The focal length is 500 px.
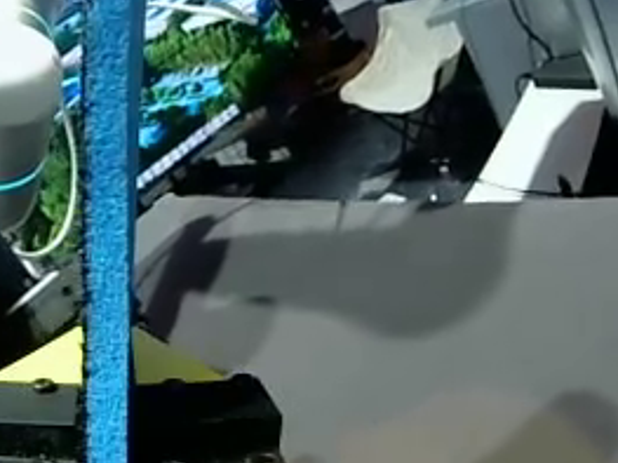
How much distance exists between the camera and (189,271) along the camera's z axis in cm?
60.3

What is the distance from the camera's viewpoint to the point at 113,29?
0.054m

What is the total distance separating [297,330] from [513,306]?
17.7cm

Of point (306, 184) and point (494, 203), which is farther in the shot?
point (306, 184)

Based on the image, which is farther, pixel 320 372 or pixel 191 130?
pixel 191 130

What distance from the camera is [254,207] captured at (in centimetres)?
67.1

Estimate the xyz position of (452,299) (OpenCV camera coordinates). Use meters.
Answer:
(0.104, 0.049, 0.342)

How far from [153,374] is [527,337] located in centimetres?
25.2

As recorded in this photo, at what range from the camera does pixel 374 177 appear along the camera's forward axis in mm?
2245

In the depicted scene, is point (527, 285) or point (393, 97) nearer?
point (527, 285)

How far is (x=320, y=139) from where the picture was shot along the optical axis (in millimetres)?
3007

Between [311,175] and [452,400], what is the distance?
95.91 inches

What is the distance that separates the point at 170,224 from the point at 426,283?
1.754ft

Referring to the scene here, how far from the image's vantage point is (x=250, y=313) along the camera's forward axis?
458mm

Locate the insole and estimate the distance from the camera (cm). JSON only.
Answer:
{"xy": [113, 59], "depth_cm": 5.4}

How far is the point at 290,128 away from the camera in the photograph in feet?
11.417

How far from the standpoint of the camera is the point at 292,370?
1.195 feet

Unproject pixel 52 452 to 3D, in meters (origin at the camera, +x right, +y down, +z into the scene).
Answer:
(-0.039, 0.039, 0.070)
